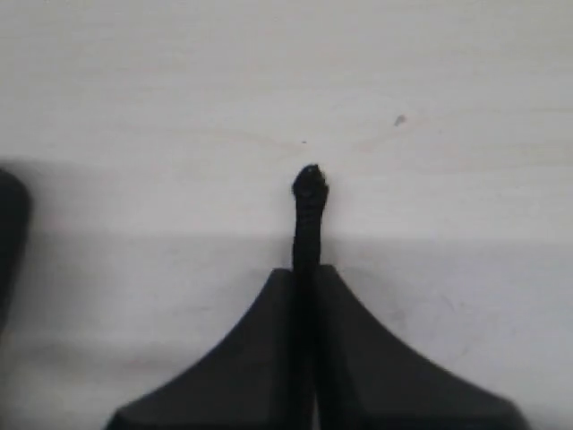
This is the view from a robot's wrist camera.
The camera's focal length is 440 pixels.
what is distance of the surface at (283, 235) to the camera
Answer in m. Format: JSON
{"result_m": 0.139}
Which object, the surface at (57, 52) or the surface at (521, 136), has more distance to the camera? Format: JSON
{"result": "surface at (57, 52)"}
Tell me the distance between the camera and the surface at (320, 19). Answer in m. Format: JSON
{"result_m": 0.149}
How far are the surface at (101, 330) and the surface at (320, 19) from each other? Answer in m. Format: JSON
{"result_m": 0.123}
